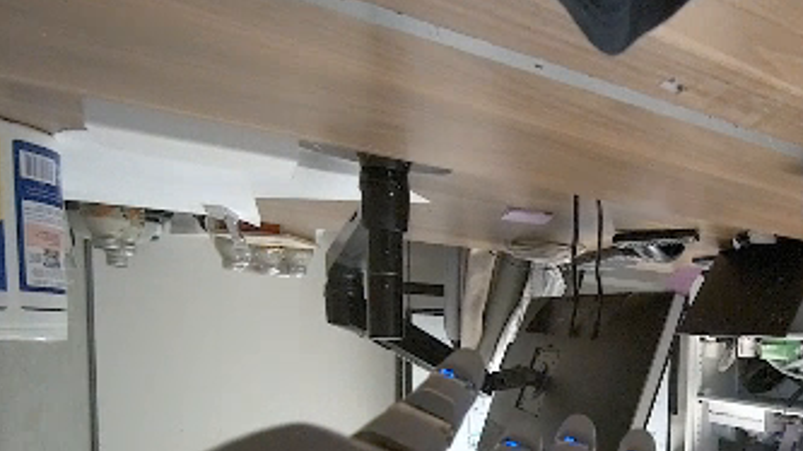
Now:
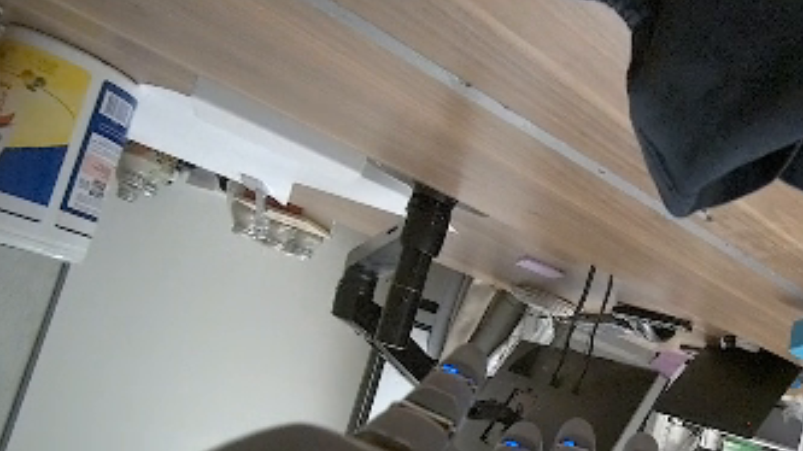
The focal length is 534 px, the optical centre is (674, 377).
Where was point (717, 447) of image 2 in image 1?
[754, 353]
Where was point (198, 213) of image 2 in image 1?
[190, 260]
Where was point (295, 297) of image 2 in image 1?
[304, 318]
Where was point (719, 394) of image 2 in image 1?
[745, 297]
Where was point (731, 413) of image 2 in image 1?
[761, 315]
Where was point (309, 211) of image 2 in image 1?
[287, 225]
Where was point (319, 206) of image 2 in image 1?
[294, 217]
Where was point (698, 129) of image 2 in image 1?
out of view
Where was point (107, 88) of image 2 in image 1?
[19, 147]
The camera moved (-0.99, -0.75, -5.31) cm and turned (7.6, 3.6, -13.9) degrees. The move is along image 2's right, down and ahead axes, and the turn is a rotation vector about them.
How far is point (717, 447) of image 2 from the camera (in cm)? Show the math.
In image 1: (754, 353)
Lens distortion: small
With the camera's turn undone = (754, 353) rotated by (-7.6, -3.6, 13.9) degrees = (715, 439)
Disparity in y = 439 - 447 = -8 px, too small to triangulate
Depth by eye ≈ 263.4 cm
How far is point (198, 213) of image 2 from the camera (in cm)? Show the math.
In image 1: (190, 260)
Lens distortion: small, but non-square pixels can throw off triangulation
Depth by eye ≈ 171.2 cm
